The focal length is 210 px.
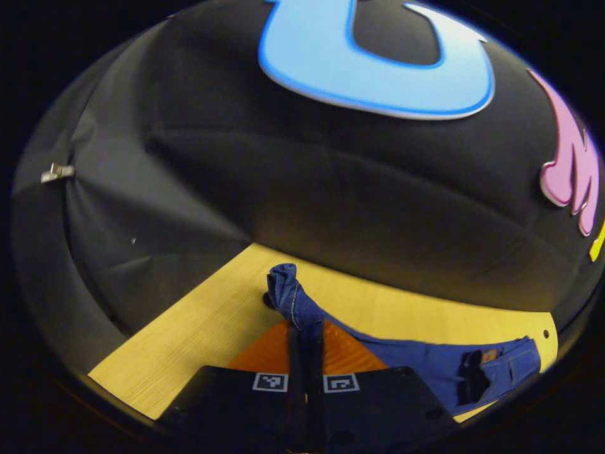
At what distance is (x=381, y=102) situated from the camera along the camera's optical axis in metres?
0.17

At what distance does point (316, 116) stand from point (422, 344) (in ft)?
1.39

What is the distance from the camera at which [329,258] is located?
410 mm

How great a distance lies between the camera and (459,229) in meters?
0.23

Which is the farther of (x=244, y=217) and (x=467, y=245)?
(x=244, y=217)

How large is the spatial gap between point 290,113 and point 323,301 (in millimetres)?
356

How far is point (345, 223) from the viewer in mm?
318

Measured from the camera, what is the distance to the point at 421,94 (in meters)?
0.14

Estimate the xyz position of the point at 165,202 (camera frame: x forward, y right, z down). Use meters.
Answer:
(0.375, -0.308, -0.065)

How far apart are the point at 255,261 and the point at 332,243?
18.4 centimetres

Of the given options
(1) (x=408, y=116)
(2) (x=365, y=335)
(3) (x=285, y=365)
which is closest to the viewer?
(3) (x=285, y=365)

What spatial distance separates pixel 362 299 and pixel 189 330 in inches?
12.85

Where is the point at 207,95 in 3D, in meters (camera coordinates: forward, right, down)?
(0.223, -0.148, -0.231)

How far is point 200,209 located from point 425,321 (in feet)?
1.82

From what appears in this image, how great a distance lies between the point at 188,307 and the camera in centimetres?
28.3

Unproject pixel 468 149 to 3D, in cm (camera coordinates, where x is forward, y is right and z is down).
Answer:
(16.0, 19.4, -10.6)

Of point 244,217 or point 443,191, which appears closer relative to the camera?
point 443,191

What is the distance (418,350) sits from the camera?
0.23m

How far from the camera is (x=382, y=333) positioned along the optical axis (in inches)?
11.50

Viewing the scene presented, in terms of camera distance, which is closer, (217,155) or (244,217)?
(217,155)

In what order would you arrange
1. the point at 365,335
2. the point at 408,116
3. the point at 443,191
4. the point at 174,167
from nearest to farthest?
the point at 408,116
the point at 443,191
the point at 365,335
the point at 174,167

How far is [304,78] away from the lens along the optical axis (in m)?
0.17

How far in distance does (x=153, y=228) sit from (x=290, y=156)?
385 millimetres
